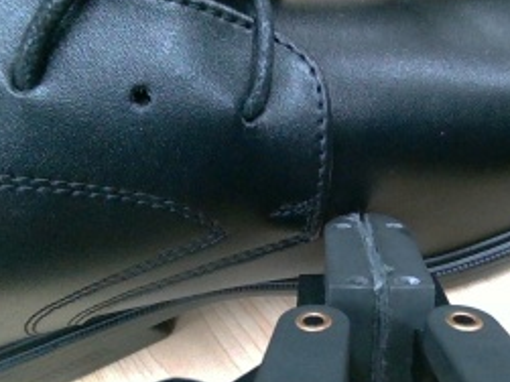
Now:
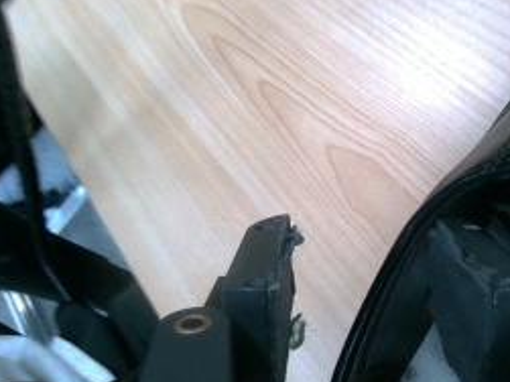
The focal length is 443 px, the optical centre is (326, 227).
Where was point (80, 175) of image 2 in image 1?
out of view
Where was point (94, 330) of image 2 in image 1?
out of view
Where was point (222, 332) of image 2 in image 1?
on the gripper
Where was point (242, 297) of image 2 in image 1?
on the gripper
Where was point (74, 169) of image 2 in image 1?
out of view
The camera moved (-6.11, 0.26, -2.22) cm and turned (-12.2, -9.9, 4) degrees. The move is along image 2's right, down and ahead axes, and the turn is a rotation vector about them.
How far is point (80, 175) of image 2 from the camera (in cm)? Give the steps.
Same point in image 1: out of view, so can't triangulate
Depth ~ 28.4 cm
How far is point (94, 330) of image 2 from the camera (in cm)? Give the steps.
Same point in image 1: out of view, so can't triangulate
Depth ~ 28.1 cm
